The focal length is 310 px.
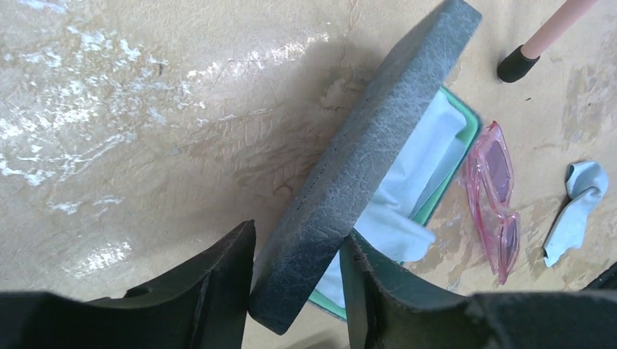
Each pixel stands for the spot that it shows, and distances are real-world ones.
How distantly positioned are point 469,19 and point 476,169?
13.7cm

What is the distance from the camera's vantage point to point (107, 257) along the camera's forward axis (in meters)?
0.159

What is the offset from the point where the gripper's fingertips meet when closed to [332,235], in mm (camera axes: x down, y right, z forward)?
(-2, 15, -27)

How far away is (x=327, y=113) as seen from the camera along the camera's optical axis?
19.4 centimetres

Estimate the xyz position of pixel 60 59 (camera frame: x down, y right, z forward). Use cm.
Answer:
(-5.1, -10.9, 13.3)

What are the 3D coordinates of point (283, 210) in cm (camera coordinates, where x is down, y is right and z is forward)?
(2.1, -1.9, 19.6)

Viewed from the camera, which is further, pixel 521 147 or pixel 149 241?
pixel 521 147

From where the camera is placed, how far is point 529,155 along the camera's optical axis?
0.967ft

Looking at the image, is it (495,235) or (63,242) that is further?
(495,235)

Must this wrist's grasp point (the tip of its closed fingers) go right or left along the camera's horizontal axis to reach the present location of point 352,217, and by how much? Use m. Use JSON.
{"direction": "right", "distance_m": 0.023}

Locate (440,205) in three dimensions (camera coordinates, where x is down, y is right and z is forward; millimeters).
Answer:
(23, 105, 257)

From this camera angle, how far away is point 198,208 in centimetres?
17.3

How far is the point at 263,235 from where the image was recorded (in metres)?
0.194

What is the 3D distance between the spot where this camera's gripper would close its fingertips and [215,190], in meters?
0.056

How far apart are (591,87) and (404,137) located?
0.322m

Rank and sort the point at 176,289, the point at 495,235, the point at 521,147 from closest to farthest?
the point at 176,289
the point at 495,235
the point at 521,147

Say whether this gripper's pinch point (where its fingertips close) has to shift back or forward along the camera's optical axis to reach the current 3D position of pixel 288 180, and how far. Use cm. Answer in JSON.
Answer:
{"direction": "forward", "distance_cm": 4.4}

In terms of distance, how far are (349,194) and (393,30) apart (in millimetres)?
134

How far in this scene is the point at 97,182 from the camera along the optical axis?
0.149 meters

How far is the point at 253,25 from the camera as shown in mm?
164

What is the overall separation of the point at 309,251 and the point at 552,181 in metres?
0.323

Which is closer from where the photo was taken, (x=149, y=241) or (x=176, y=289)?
(x=176, y=289)

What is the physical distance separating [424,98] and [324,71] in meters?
0.079

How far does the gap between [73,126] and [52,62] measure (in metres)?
0.027

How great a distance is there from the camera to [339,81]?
192mm

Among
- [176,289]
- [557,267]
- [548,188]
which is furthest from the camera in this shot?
[557,267]

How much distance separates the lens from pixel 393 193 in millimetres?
188
